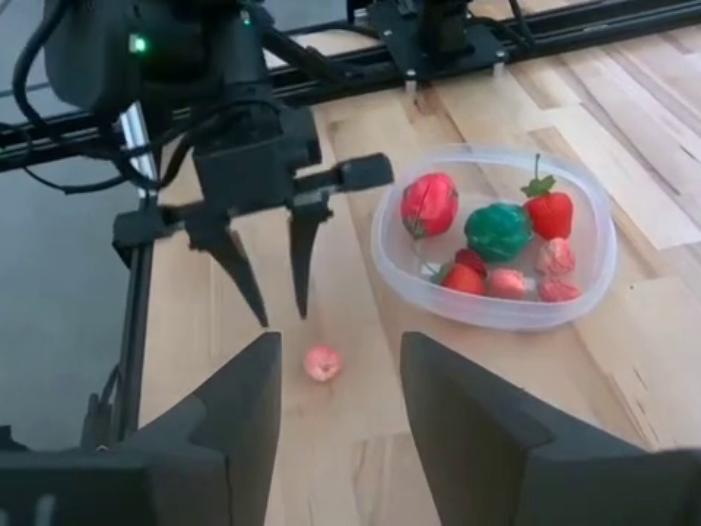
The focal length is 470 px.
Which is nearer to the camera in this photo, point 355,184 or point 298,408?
point 355,184

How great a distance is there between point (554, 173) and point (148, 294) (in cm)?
39.8

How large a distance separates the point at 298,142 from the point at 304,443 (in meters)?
0.200

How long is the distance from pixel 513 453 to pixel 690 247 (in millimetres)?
425

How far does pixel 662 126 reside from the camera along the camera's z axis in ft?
1.651

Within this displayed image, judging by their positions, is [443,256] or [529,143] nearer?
[443,256]

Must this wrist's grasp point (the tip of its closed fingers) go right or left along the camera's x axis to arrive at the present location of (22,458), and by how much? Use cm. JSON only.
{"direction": "left", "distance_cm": 2.3}

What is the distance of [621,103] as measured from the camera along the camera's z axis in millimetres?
533

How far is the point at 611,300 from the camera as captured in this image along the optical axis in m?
0.380

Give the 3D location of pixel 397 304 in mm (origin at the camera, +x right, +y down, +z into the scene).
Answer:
(37, 34, 390)

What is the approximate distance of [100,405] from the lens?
13.30 inches

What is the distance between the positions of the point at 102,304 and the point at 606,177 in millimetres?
1482

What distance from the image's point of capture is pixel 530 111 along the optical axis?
536 mm

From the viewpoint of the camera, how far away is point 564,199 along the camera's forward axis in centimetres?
40.0

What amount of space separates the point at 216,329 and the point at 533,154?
0.352 m

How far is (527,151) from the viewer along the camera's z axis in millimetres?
495

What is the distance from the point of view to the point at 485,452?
2.76 inches

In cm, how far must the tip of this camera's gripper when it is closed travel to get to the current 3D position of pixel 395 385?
24.8

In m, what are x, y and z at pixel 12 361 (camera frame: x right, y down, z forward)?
(-1.055, 0.308, 1.364)

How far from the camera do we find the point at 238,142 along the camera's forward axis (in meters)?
0.273

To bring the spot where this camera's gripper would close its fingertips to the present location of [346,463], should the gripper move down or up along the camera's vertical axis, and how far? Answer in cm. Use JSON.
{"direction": "down", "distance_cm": 11.3}

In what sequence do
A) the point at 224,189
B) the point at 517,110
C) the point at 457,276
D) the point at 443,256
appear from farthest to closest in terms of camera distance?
the point at 517,110, the point at 443,256, the point at 457,276, the point at 224,189

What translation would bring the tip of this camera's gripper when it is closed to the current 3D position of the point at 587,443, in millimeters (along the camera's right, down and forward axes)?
(31, 3, -47)

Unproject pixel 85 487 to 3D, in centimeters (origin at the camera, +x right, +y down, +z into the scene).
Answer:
(-2.0, 1.7, 3.3)

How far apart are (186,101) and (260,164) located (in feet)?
0.198

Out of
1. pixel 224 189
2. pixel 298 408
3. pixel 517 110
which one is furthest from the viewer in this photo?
pixel 517 110

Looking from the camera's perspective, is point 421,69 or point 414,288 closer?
point 414,288
